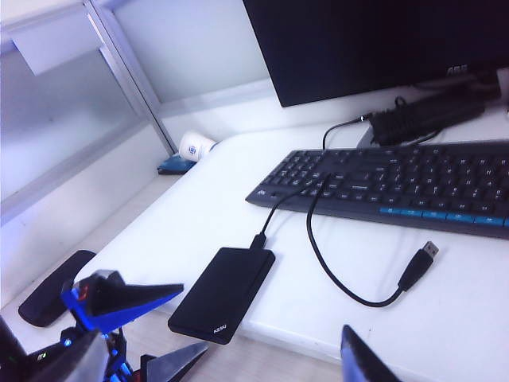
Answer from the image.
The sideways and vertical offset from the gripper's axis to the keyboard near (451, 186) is 20.4 cm right and 11.4 cm down.
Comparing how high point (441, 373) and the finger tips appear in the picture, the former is lower.
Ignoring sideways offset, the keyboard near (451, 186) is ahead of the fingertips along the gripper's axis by 26.8 cm.
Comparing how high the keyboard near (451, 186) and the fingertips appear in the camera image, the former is higher.
